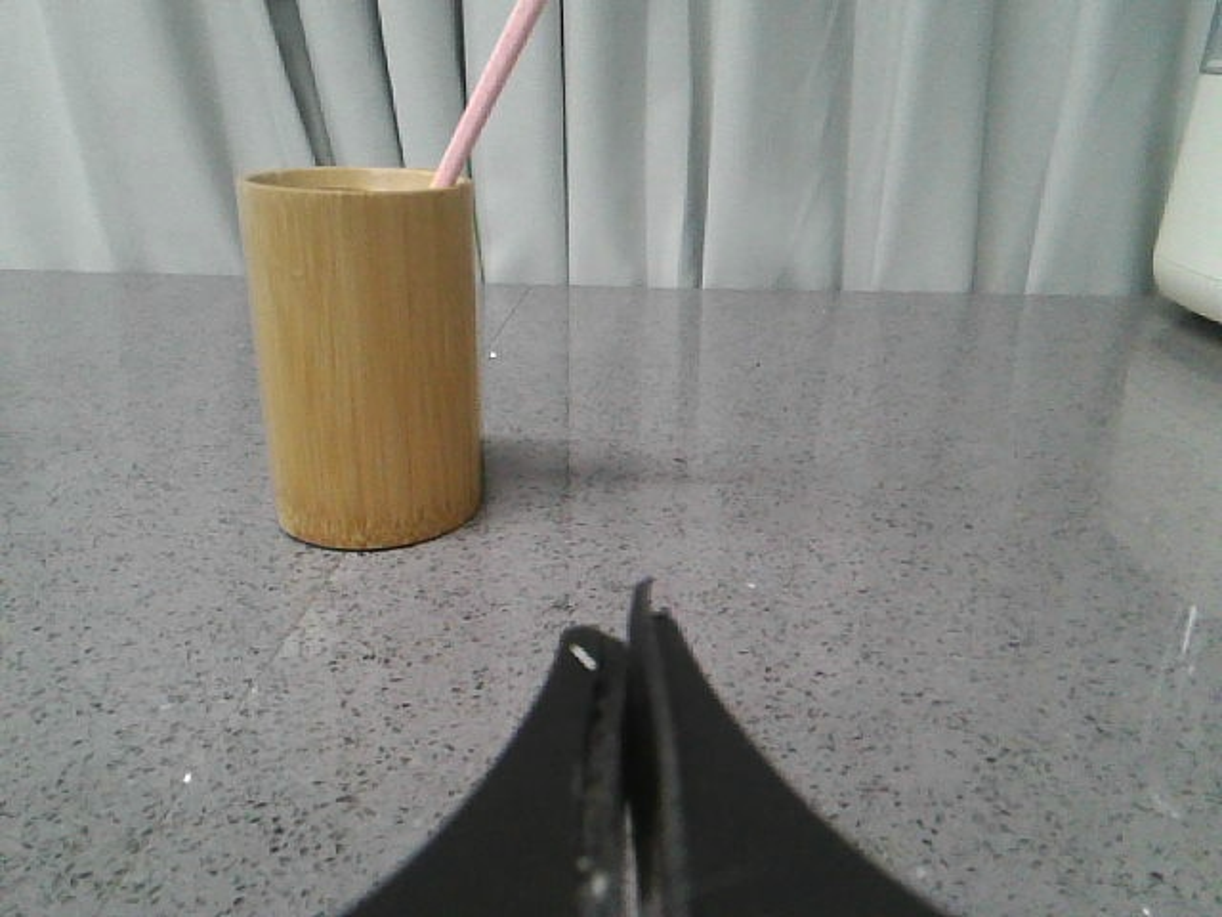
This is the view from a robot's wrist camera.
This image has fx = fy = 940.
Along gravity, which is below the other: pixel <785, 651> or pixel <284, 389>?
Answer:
Pixel <785, 651>
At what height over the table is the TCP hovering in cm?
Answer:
Approximately 9.8 cm
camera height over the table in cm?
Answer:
Approximately 17.1 cm
